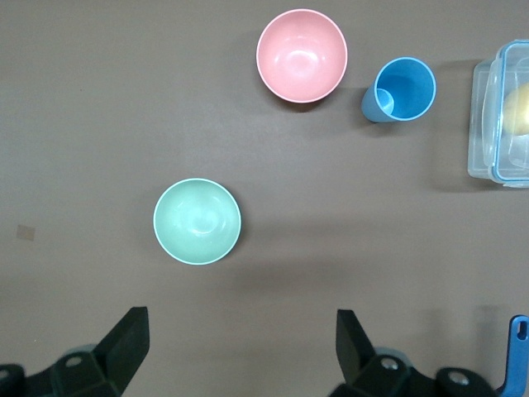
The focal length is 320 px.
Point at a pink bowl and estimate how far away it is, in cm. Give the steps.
Location: (302, 47)
Edges: (256, 55), (346, 55)
Size in pixels = 346 − 256 = 90 px
Real size ≈ 13.6 cm
Distance = focal length × real size ÷ size in pixels = 320 × 13.6 ÷ 90 = 48.4 cm
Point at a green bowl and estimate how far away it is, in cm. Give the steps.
Location: (197, 214)
Edges: (153, 221), (240, 221)
Size in pixels = 240 − 153 = 87 px
Real size ≈ 13.6 cm
Distance = focal length × real size ÷ size in pixels = 320 × 13.6 ÷ 87 = 50.0 cm
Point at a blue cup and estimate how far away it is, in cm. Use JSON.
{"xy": [401, 94], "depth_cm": 50.0}
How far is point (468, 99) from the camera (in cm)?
53.1
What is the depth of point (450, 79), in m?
0.528
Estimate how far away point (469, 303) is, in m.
0.561
